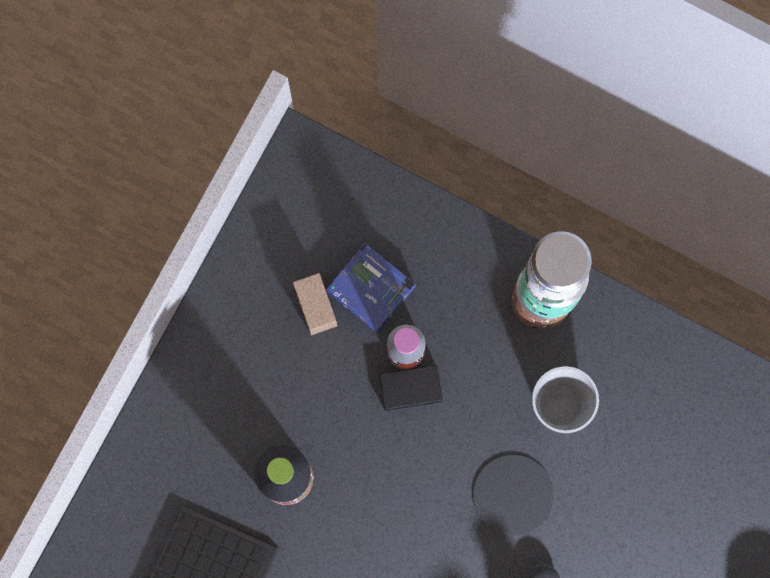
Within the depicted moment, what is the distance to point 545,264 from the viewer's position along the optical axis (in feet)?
8.11

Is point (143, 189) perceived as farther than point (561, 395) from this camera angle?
Yes

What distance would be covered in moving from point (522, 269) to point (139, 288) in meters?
1.11

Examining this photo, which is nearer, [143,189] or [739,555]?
[739,555]

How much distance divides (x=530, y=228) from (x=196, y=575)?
3.991 ft

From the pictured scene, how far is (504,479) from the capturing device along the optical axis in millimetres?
2778

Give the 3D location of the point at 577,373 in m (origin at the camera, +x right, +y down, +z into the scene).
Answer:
(0.233, 0.102, 2.722)

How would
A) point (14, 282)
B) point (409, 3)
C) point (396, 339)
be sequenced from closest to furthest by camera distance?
point (396, 339) → point (409, 3) → point (14, 282)

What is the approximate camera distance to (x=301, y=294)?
2761 mm

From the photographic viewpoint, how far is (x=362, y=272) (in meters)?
2.79

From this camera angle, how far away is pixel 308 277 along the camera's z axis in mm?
2764

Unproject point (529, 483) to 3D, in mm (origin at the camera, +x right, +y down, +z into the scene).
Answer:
(179, 240, 2777)

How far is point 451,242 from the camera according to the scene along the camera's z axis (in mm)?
2822

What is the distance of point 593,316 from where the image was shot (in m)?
2.81

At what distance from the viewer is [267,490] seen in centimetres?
264.2

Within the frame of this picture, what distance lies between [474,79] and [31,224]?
0.87m

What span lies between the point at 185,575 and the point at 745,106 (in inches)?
35.22

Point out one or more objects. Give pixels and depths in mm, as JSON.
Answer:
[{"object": "box", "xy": [411, 388], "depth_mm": 2772}, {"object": "coaster", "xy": [513, 494], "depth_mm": 2775}]
